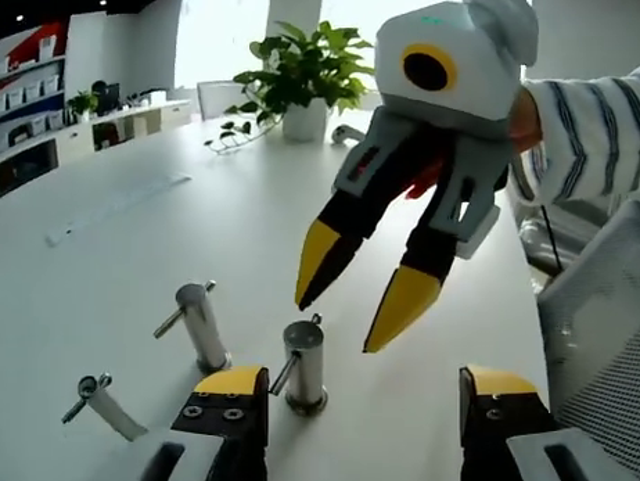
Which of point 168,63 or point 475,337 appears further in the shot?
point 168,63

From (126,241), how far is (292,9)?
287.3 cm

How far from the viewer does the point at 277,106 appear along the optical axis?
2.267 feet

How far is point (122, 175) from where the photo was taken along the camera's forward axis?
1.706 ft

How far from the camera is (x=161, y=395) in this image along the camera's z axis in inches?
6.09

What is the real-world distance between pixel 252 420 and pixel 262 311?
6.48 inches

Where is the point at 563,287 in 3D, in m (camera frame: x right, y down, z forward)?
(0.252, 0.051, 0.226)

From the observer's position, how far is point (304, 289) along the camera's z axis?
0.161m

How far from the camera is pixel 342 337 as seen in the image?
216 mm

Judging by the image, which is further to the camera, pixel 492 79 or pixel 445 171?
pixel 445 171

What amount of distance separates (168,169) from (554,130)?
63.4 cm

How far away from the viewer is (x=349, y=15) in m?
2.045

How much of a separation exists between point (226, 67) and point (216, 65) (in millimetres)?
182

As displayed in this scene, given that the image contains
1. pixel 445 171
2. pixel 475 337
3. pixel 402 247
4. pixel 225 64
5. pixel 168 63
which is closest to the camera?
pixel 445 171

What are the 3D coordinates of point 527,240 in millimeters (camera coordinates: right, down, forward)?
(852, 0, 994)

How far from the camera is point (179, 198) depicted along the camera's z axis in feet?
1.390

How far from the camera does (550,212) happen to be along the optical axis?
3.722ft

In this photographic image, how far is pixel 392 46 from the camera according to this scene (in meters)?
0.115

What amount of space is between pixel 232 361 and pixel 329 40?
2.585 feet

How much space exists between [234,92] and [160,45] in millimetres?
3372

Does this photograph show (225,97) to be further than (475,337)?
Yes

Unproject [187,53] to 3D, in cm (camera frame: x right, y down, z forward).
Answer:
(-191.1, -252.2, 312.2)

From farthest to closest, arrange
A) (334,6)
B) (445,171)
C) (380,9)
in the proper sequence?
(334,6) > (380,9) > (445,171)
